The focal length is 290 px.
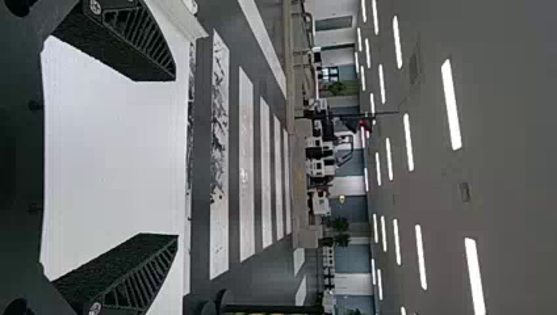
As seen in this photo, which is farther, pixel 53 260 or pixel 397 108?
pixel 397 108

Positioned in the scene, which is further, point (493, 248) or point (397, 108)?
point (397, 108)

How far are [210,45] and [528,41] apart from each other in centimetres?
275.7

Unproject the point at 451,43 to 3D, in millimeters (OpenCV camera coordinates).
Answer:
(2298, -1538, 3866)

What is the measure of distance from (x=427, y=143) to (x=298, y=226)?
11.100ft

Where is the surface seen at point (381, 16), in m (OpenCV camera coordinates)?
(2.879, -4.092, 8.279)

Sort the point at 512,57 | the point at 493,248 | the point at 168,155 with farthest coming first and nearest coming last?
the point at 493,248, the point at 512,57, the point at 168,155

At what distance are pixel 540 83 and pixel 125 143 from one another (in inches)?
119.56

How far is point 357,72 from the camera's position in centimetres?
1361.0

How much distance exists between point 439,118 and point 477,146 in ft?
4.033

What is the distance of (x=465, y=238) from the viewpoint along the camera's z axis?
145.88 inches

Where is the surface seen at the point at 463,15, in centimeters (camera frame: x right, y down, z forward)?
(222.9, -175.2, 350.0)

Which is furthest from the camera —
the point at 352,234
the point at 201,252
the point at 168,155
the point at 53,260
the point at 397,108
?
the point at 352,234

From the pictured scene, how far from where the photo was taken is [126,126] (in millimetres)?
432

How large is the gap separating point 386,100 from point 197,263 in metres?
7.642

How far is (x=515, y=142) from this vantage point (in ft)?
8.595

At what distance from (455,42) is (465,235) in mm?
2556

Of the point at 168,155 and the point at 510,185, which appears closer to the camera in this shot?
the point at 168,155

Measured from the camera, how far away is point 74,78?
34.8 cm

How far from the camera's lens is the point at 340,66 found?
13894mm

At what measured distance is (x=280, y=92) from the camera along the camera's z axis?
6074mm

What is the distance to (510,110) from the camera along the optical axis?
2671 mm

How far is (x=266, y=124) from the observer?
460.3 cm
